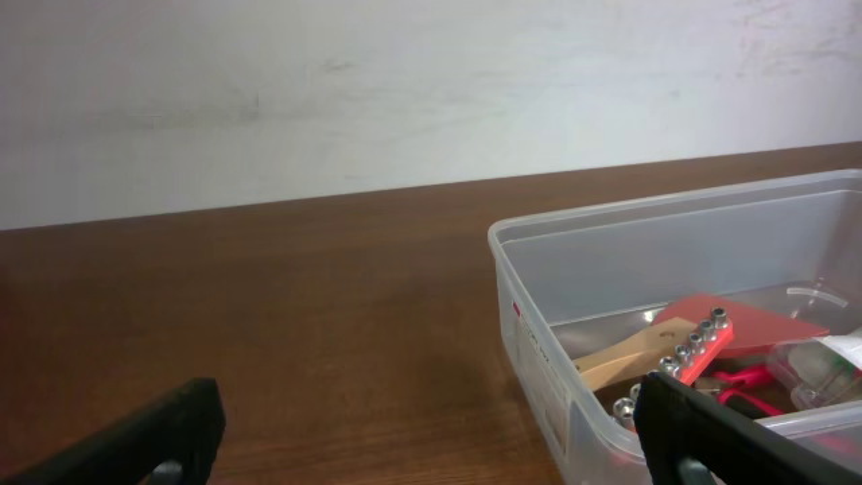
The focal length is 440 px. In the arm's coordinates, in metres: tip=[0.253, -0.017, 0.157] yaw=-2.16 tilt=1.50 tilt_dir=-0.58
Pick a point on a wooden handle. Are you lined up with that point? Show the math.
Wooden handle: at (621, 363)
Spot straight below the gripper: below the image
Offset right in the image ≈ 0.118 m
Offset up in the image ≈ 0.146 m
Image right, in the arm's axes = (cos(yaw), sin(yaw)) = (cos(-2.16), sin(-2.16)) = (-0.556, -0.831)
Image up, in the arm's axes = (-sin(yaw), cos(yaw)) = (0.831, -0.556)
Move = offset right · image right + offset up · image up = 0.118 · (-0.556, -0.831) + 0.146 · (0.831, -0.556) = (0.056, -0.179) m
Target = tip + move = (0.253, -0.017) + (0.056, -0.179) = (0.309, -0.196) m
Length of the move = √(0.056² + (-0.179)²) = 0.188 m
Lined up (within 0.02 m)? 0.188 ≥ 0.02, so no
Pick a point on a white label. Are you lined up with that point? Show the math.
White label: at (546, 385)
Spot straight below the gripper: below the image
Offset right in the image ≈ 0.056 m
Offset up in the image ≈ 0.102 m
Image right, in the arm's axes = (cos(yaw), sin(yaw)) = (cos(-2.16), sin(-2.16)) = (-0.556, -0.831)
Image up, in the arm's axes = (-sin(yaw), cos(yaw)) = (0.831, -0.556)
Move = offset right · image right + offset up · image up = 0.056 · (-0.556, -0.831) + 0.102 · (0.831, -0.556) = (0.054, -0.103) m
Target = tip + move = (0.253, -0.017) + (0.054, -0.103) = (0.307, -0.120) m
Length of the move = √(0.054² + (-0.103)²) = 0.116 m
Lined up (within 0.02 m)? 0.116 ≥ 0.02, so no
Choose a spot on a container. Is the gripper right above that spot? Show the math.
Container: at (756, 243)
Spot straight below the gripper: below the image
Offset right in the image ≈ 0.256 m
Offset up in the image ≈ 0.241 m
Image right, in the arm's axes = (cos(yaw), sin(yaw)) = (cos(-2.16), sin(-2.16)) = (-0.556, -0.831)
Image up, in the arm's axes = (-sin(yaw), cos(yaw)) = (0.831, -0.556)
Move = offset right · image right + offset up · image up = 0.256 · (-0.556, -0.831) + 0.241 · (0.831, -0.556) = (0.058, -0.347) m
Target = tip + move = (0.253, -0.017) + (0.058, -0.347) = (0.311, -0.364) m
Length of the move = √(0.058² + (-0.347)²) = 0.352 m
Lined up (within 0.02 m)? 0.352 ≥ 0.02, so no
